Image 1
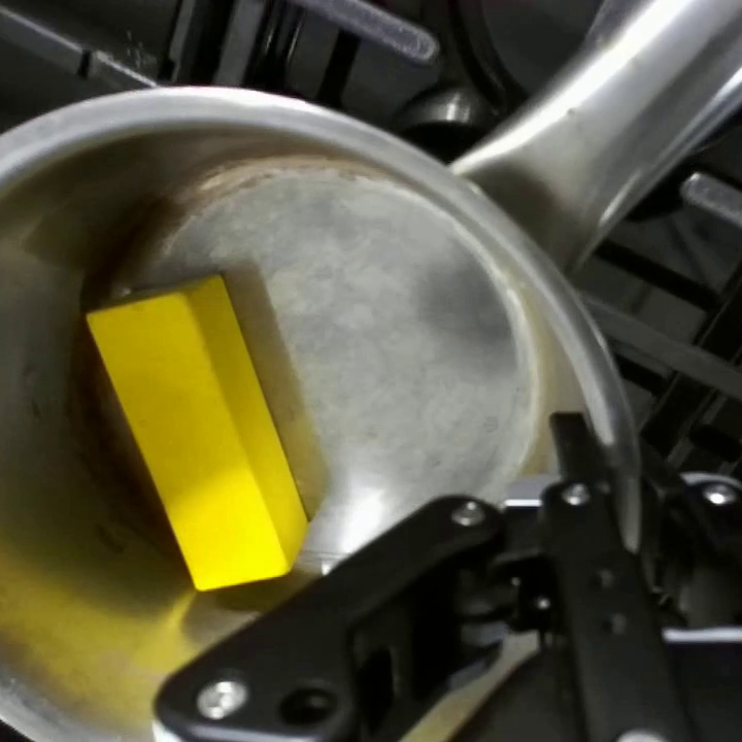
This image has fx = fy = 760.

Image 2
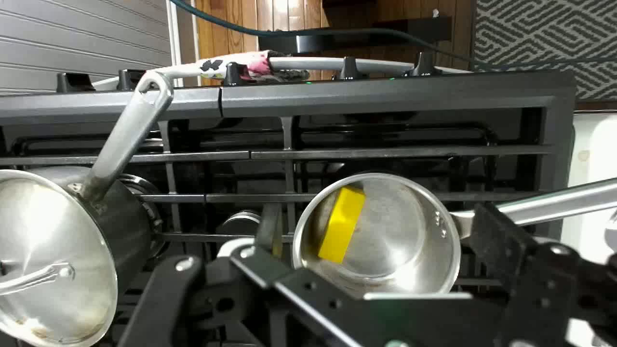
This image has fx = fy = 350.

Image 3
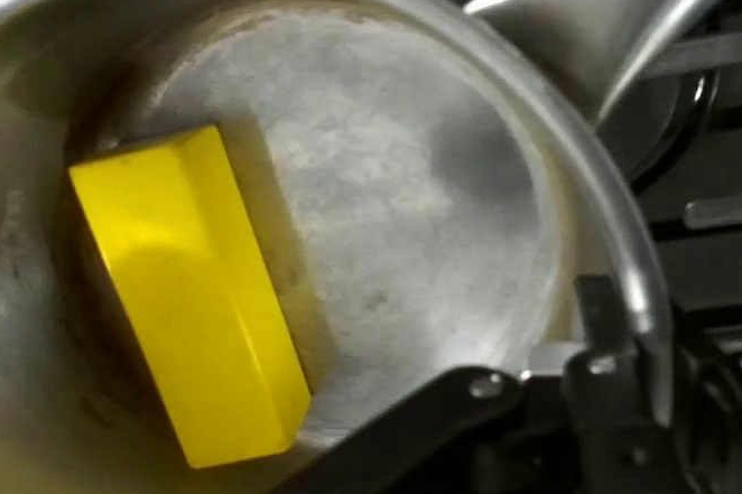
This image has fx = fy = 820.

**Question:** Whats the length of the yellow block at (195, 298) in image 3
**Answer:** 8.2 cm

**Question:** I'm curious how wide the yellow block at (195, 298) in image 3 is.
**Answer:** 3.5 cm

